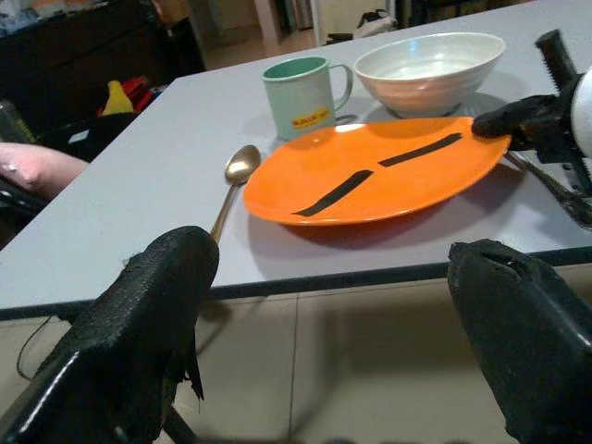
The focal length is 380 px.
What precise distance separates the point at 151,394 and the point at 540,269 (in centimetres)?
7.5

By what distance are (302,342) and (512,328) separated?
38.96 inches

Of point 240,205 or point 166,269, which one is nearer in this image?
point 166,269

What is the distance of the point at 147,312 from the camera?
6.4 centimetres

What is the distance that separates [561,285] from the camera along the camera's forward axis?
0.068m

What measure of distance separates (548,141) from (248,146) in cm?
29.5

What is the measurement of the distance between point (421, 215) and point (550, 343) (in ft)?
0.830

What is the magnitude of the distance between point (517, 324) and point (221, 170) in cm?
40.7

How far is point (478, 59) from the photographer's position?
0.433 meters

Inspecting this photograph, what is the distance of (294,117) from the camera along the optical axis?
44.8 cm

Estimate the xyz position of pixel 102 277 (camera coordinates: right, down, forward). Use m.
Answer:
(-0.178, 0.048, 0.341)

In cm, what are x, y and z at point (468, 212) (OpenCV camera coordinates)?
(13.2, -1.0, 29.8)

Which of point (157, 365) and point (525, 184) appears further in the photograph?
point (525, 184)

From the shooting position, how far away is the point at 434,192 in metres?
0.290

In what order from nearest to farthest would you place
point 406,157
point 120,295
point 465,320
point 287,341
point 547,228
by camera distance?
1. point 120,295
2. point 465,320
3. point 547,228
4. point 406,157
5. point 287,341

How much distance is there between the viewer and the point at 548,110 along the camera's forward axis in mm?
253

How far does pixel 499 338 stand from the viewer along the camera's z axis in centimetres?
7.6

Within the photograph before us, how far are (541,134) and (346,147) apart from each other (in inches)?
7.58

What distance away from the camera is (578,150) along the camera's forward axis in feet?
0.791

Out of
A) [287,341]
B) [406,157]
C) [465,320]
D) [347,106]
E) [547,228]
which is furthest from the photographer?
[287,341]

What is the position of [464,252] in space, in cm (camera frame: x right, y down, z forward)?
(4.0, 0.7, 9.3)

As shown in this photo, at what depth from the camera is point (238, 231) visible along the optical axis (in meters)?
0.347

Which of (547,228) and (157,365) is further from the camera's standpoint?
(547,228)
